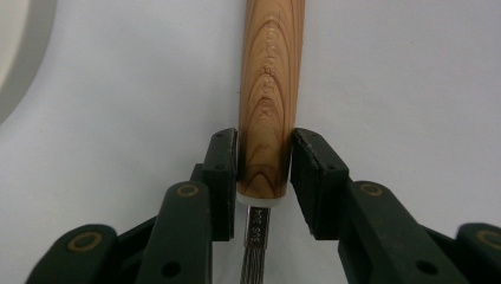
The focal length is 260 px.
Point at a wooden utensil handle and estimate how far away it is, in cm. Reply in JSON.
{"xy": [275, 15], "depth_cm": 8.0}
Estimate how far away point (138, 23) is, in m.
0.11
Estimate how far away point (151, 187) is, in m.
0.12
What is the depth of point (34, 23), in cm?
10.4
